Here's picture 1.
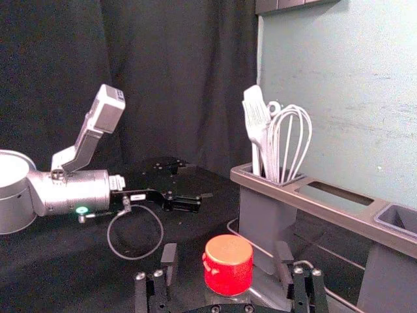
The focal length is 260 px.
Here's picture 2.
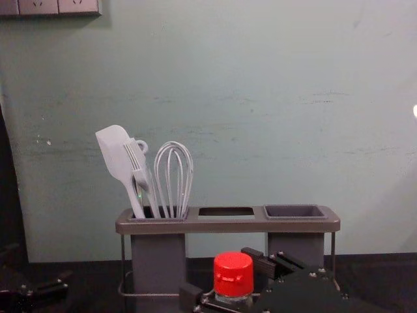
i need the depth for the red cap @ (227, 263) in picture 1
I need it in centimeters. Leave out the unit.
14.2
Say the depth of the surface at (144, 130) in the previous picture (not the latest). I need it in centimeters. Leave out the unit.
81.9
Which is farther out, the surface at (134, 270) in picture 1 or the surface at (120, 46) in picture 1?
surface at (120, 46) in picture 1
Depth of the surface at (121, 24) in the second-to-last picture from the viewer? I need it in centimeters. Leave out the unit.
69.0
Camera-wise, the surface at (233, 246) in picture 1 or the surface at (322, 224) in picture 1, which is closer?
surface at (233, 246) in picture 1
